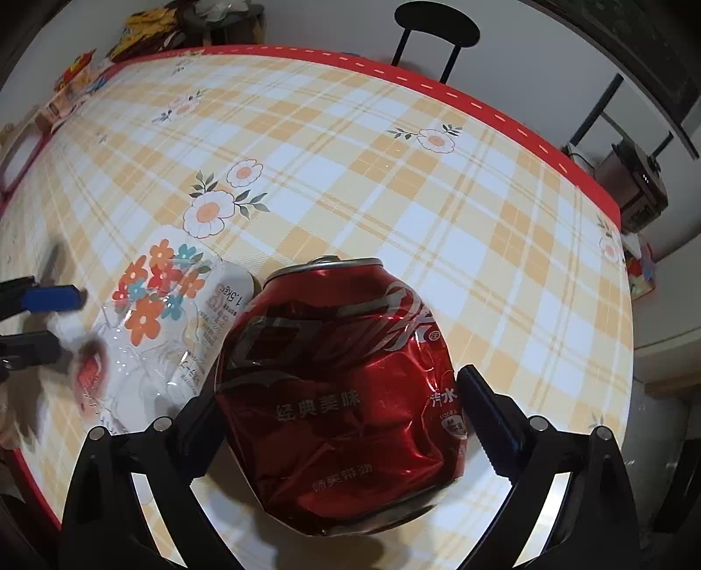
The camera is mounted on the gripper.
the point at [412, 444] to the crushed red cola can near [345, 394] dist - 2.9 cm
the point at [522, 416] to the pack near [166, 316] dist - 17.6 cm
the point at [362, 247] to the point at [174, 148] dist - 19.6 cm
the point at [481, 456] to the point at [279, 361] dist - 11.7 cm
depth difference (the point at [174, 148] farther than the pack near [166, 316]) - 5.0 cm
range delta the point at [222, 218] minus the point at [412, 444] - 7.4 cm
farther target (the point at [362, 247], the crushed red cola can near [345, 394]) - The point at [362, 247]
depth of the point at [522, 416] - 7.1 cm
